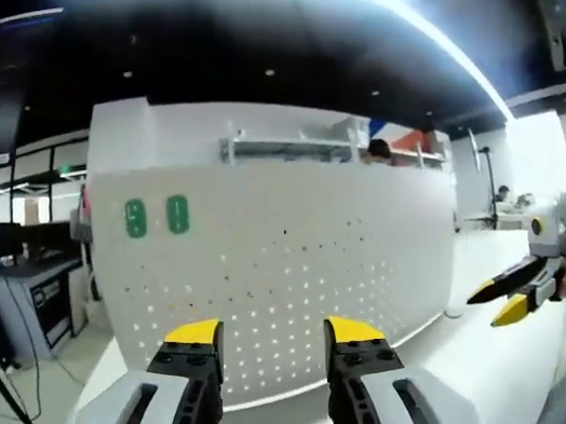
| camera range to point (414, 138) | 158 in |
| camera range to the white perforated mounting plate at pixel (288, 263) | 12 in |
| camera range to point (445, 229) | 18 in |
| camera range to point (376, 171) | 14 in |
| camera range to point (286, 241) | 12 in |
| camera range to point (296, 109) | 119 in |
